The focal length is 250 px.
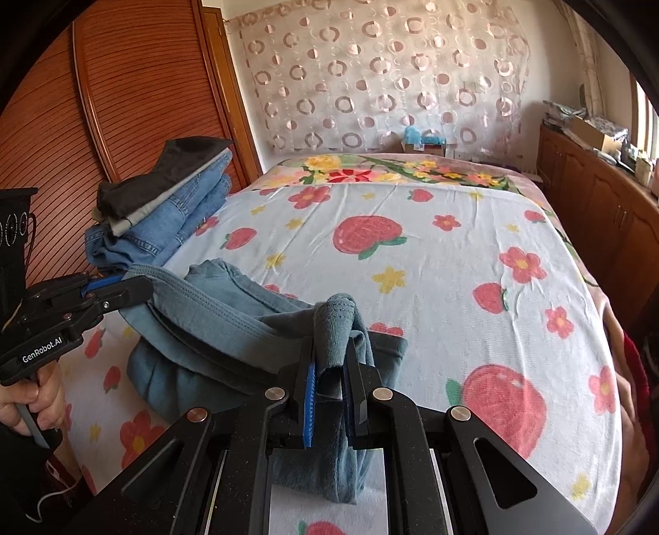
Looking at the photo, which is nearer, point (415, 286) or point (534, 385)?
point (534, 385)

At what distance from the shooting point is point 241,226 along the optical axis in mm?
346

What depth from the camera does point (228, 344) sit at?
0.146 meters

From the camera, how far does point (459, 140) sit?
1.492m

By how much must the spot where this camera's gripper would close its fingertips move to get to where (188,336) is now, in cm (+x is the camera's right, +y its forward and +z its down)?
(-9.1, 2.2, -0.3)

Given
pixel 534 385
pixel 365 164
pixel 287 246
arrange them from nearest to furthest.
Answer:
pixel 534 385
pixel 287 246
pixel 365 164

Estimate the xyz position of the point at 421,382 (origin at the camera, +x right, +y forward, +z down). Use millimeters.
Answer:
(61, 155, 64)

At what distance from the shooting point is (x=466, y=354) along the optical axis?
0.160 meters

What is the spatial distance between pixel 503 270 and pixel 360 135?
6.129 ft

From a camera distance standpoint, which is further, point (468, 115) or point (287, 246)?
point (468, 115)

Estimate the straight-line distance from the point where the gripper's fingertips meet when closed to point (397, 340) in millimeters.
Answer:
60

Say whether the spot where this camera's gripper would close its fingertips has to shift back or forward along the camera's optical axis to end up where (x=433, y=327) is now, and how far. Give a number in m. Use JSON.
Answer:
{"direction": "forward", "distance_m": 0.052}

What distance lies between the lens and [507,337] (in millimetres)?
160

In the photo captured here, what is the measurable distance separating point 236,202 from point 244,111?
1.954 metres

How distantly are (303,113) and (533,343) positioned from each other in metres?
2.083

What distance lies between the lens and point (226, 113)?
39.08 inches

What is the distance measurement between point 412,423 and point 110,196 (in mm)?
392

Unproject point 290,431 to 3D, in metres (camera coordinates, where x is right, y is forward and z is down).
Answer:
(-0.010, 0.066, 0.041)

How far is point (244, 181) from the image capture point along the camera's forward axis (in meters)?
1.271

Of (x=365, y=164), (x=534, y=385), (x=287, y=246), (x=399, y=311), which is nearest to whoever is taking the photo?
(x=534, y=385)

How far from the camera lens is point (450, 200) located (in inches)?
11.82

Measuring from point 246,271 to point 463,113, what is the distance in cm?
189.2

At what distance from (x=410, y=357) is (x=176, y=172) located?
369 millimetres

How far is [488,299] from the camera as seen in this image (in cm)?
18.7

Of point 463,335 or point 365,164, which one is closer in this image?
point 463,335

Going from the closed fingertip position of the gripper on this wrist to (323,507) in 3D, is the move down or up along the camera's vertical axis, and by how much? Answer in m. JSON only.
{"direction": "down", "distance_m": 0.090}

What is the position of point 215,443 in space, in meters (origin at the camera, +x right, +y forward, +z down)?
(-0.033, 0.062, 0.046)
